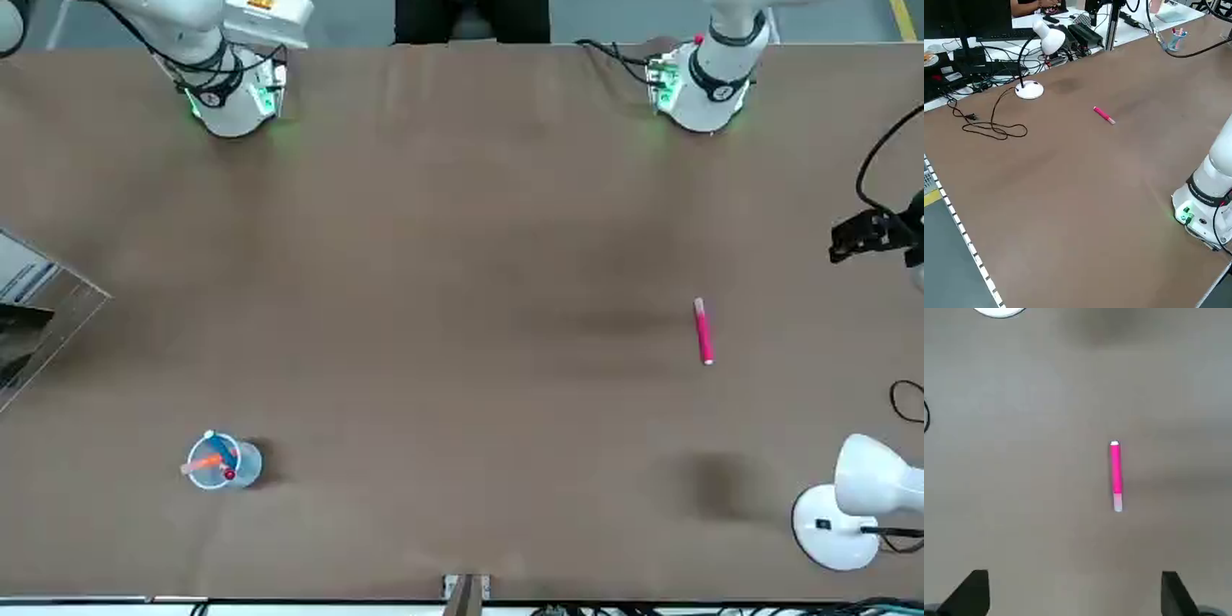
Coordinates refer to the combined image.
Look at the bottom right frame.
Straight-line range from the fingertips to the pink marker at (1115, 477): 15.6 inches.
